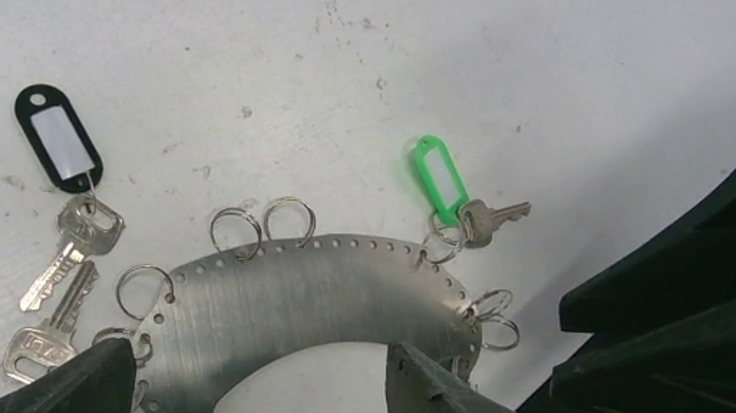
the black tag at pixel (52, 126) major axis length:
5 cm
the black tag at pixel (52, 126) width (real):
2 cm
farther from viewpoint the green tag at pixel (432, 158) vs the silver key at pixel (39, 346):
the green tag
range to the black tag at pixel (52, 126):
25 cm
